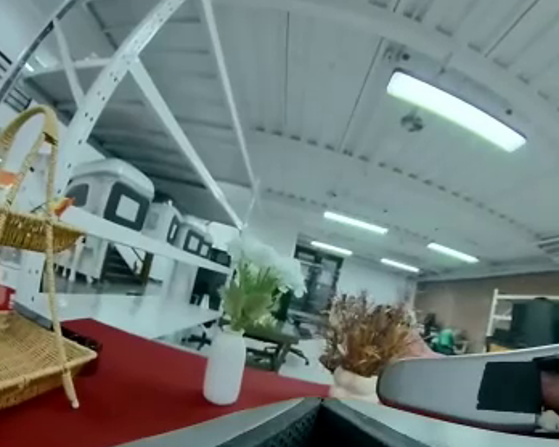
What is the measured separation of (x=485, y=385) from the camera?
0.061m

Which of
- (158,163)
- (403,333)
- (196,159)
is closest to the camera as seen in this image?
(403,333)

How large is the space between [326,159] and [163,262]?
4.182 m

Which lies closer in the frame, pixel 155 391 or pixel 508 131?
pixel 155 391

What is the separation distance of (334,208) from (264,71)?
9.581ft

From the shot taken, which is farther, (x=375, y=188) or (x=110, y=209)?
(x=375, y=188)

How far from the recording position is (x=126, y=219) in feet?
2.914

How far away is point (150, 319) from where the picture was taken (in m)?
1.213

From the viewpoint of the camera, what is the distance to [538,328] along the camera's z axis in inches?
88.55

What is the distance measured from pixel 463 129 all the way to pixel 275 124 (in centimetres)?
208.6

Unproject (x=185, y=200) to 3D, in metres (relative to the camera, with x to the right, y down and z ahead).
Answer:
(-0.670, -0.179, 1.748)

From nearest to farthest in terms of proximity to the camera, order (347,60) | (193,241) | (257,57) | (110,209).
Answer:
(110,209)
(193,241)
(347,60)
(257,57)

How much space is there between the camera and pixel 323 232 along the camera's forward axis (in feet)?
15.429

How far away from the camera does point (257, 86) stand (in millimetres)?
2487

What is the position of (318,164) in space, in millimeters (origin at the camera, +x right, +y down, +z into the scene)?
(560, -870, 3577)

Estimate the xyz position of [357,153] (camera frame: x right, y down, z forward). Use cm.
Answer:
(97.6, -92.7, 306.3)

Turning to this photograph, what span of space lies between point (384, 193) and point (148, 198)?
3531 mm

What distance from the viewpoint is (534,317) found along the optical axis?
7.912 feet

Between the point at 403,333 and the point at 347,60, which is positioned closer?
the point at 403,333

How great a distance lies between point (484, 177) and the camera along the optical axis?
240.7 cm

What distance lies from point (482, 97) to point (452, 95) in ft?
1.700

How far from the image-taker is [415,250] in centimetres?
415.9

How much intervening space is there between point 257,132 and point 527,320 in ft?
16.537
